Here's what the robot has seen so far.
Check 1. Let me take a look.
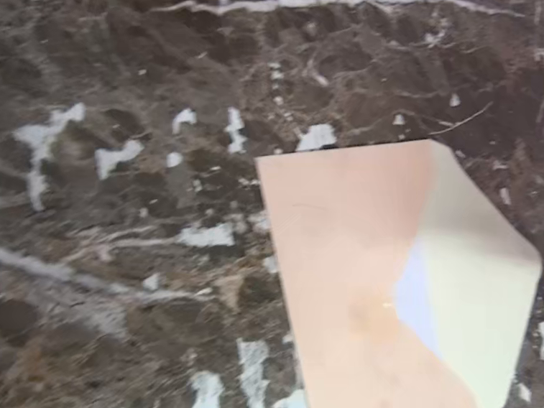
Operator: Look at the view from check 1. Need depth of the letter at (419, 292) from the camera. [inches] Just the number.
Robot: 10.1
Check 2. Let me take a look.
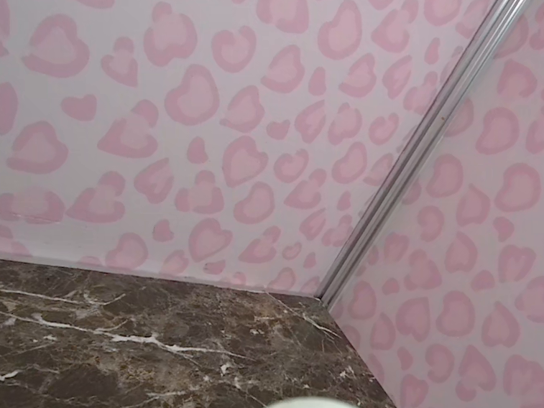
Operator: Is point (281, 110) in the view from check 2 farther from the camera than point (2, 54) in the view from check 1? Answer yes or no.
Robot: yes
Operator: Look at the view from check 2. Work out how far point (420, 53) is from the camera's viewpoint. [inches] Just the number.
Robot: 30.7
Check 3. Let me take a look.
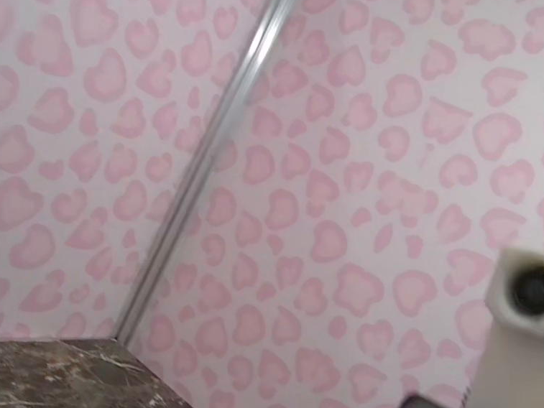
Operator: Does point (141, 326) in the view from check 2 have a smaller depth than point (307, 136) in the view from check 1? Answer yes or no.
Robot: no
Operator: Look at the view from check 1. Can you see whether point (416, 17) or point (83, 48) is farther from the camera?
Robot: point (416, 17)
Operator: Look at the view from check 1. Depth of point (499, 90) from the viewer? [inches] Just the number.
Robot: 13.2
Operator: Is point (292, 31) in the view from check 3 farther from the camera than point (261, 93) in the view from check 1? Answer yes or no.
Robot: yes
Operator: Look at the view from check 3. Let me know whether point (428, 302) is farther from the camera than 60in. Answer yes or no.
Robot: no
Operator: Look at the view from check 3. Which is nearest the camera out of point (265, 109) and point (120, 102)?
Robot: point (120, 102)
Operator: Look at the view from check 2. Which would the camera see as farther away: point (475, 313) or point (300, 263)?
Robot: point (300, 263)
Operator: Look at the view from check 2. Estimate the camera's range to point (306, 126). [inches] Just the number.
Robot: 29.4
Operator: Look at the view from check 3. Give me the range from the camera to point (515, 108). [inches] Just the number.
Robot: 29.8
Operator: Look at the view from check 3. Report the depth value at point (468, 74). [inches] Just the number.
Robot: 31.6
